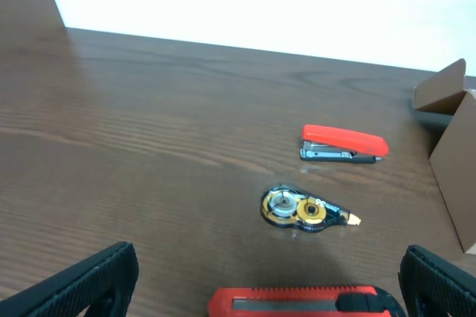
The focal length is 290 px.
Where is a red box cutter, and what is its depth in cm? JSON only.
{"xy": [301, 302], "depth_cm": 21.5}
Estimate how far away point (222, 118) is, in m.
0.404
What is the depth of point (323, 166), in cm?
34.1
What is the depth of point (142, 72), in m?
0.492
